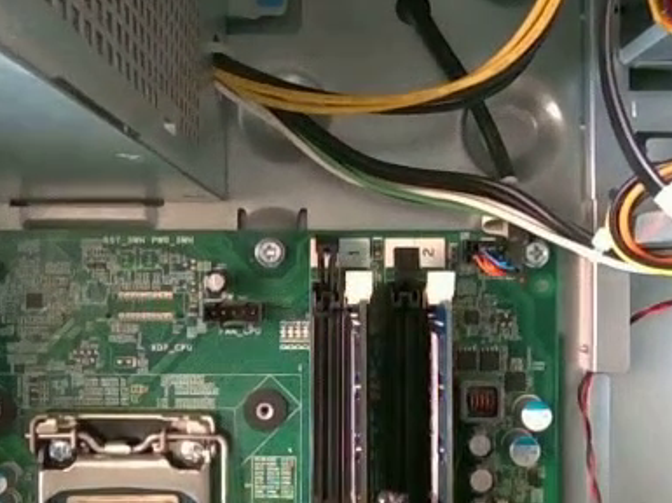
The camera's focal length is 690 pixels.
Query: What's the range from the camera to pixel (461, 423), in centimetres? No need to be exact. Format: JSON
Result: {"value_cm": 18}
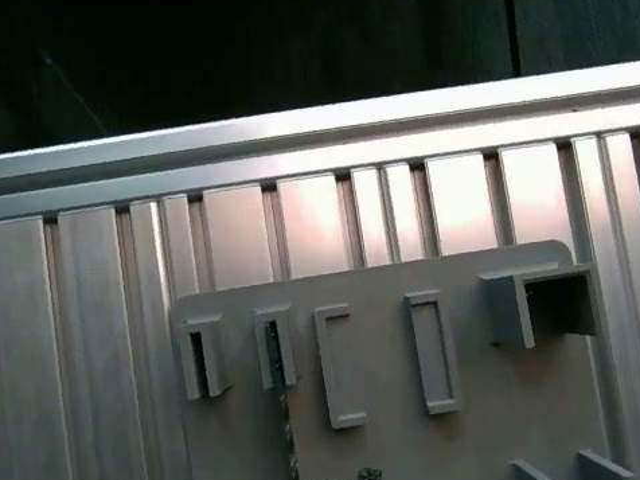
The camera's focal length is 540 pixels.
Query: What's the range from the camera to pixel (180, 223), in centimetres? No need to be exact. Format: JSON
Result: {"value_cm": 28}
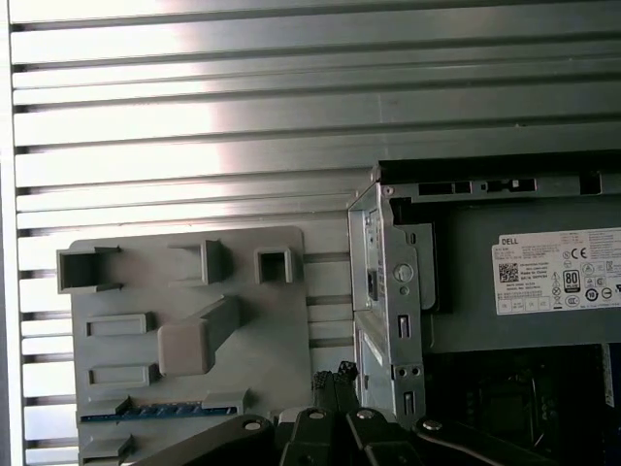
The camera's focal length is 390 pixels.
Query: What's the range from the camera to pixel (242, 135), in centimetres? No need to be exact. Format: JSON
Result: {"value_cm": 37}
